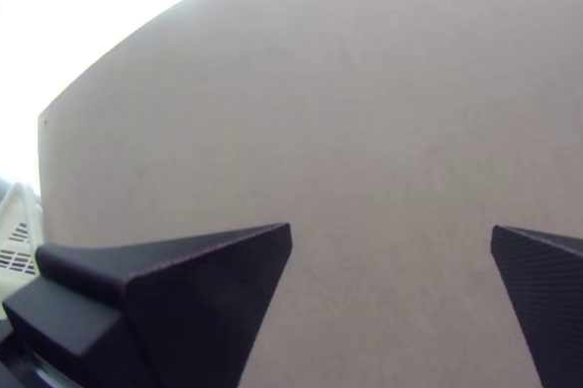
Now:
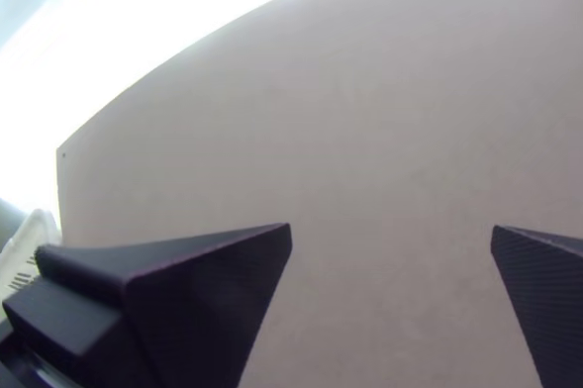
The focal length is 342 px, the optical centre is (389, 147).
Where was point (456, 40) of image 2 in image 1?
[478, 7]
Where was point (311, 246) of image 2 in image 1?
[311, 232]
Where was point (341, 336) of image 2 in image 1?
[343, 330]
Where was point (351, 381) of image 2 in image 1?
[353, 378]
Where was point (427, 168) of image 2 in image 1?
[443, 148]
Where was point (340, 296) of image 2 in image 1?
[342, 287]
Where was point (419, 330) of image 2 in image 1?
[427, 326]
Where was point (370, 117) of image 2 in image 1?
[382, 87]
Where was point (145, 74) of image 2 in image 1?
[132, 34]
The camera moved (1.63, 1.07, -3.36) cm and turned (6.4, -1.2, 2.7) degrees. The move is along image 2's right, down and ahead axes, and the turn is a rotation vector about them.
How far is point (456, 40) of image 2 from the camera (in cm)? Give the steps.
In image 1: (478, 7)
Lens distortion: too large to triangulate
Estimated depth ≈ 37.7 cm
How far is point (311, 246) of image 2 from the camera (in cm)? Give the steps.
In image 1: (311, 232)
Lens distortion: too large to triangulate
Estimated depth ≈ 28.2 cm
